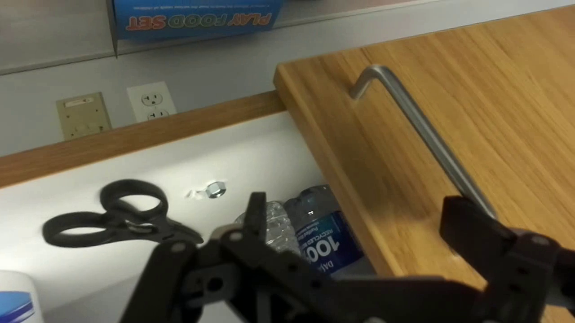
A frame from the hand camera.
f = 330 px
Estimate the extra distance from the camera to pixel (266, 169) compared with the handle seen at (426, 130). The distance from the camera to pixel (266, 169) exceeds that to the handle seen at (426, 130) by 0.136 m.
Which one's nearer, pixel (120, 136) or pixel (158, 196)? Between pixel (120, 136) and pixel (158, 196), the one closer to the camera is pixel (120, 136).
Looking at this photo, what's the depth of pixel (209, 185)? The estimated depth of pixel (209, 185) from the camera is 0.266 m.
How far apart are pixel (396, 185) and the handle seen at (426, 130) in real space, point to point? The 3D distance between pixel (396, 185) and the handle seen at (426, 130) comes to 0.038 m.
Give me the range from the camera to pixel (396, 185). From the lens, pixel (396, 185) is about 0.185 m away.
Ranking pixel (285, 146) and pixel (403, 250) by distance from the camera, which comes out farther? Between pixel (285, 146) and pixel (403, 250), the greater distance from the camera belongs to pixel (285, 146).
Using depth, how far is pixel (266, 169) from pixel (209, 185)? The straight-line distance between pixel (266, 169) and pixel (209, 185) is 0.054 m.
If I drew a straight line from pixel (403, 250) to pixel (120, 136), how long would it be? Pixel (403, 250) and pixel (120, 136) sit about 0.164 m from each other.
